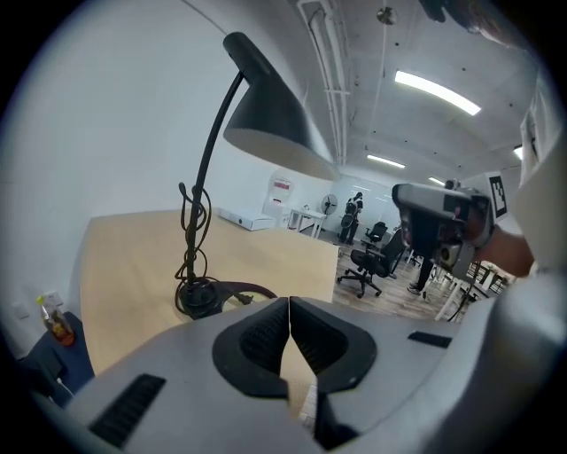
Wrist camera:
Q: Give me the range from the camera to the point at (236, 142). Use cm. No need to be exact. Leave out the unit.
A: 13
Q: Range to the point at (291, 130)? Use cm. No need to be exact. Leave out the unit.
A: 10
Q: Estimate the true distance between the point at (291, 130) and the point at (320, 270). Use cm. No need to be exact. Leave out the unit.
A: 49
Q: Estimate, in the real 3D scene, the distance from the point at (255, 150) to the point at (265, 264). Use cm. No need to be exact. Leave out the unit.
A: 38
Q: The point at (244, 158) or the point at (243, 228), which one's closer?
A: point at (243, 228)
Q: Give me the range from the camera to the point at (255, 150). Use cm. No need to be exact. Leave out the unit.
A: 14
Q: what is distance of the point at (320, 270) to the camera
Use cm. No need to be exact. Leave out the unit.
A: 50
